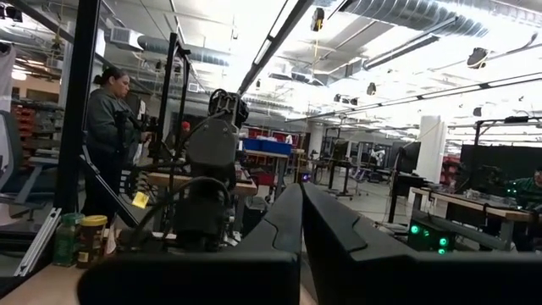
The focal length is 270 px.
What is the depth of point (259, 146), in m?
4.141
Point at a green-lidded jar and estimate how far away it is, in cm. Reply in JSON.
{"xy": [66, 241], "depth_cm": 59.4}
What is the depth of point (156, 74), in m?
5.259
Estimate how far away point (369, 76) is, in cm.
528.3
